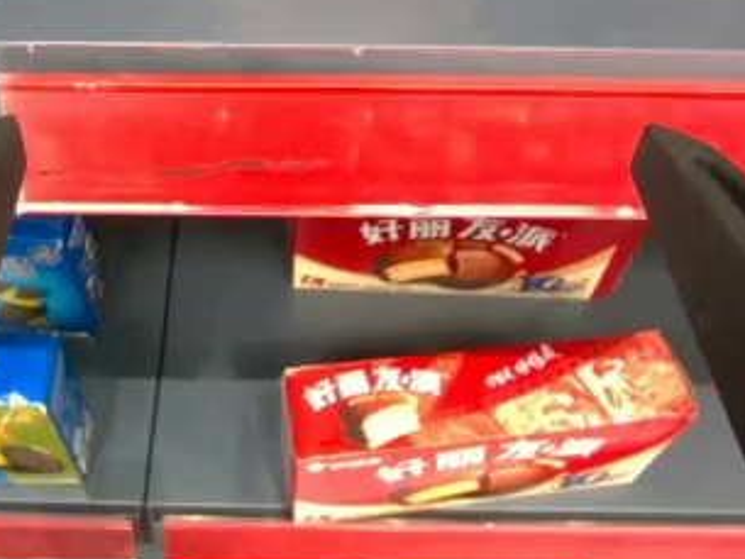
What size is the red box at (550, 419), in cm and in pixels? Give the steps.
Actual size ≈ 22.6 cm
Endpoints: (294, 446), (695, 405)
Size in pixels = √((695 - 294)² + (446 - 405)²) = 403 px
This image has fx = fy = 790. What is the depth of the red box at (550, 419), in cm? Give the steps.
Depth = focal length · actual size / size in pixels = 790 · 22.6 / 403 = 44.3 cm
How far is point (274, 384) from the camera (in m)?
0.55
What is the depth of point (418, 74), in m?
0.22
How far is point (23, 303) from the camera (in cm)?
52.5
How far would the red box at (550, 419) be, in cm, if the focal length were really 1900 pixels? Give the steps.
Depth = focal length · actual size / size in pixels = 1900 · 22.6 / 403 = 106.6 cm
